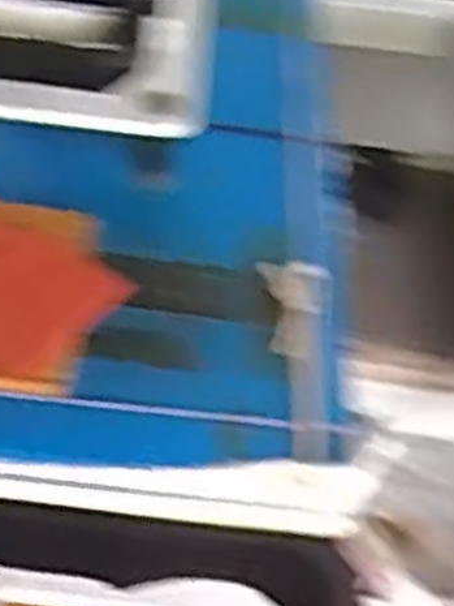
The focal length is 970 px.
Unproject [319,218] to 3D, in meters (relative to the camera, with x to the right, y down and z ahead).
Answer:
(0.066, -0.061, 0.699)

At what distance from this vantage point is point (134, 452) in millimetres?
542

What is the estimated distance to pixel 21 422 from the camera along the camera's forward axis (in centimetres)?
54.3

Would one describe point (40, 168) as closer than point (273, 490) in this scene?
No

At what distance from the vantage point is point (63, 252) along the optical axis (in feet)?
1.997

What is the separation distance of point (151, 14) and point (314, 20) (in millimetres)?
531

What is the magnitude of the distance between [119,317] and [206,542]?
0.143 metres

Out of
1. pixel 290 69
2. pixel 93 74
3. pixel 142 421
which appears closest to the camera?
pixel 93 74

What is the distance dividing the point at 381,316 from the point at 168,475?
37.4 centimetres

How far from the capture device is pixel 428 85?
3.581ft

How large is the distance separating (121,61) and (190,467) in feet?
0.737

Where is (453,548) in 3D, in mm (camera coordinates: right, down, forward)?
(289, 311, 1315)

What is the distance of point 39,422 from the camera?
543 millimetres

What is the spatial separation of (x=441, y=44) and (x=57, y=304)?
0.660 metres

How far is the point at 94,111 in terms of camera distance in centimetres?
62.4

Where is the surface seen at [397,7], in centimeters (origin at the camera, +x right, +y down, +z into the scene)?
(18.8, -32.4, 105.3)

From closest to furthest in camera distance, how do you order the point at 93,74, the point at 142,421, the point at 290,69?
the point at 93,74, the point at 142,421, the point at 290,69

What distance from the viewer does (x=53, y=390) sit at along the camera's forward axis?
1.818ft

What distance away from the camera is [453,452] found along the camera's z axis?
1.378m

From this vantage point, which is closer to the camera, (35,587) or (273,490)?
(273,490)

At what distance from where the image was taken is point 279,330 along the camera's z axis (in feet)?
2.001

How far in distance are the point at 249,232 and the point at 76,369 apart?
232 mm

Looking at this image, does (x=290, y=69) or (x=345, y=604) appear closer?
(x=345, y=604)
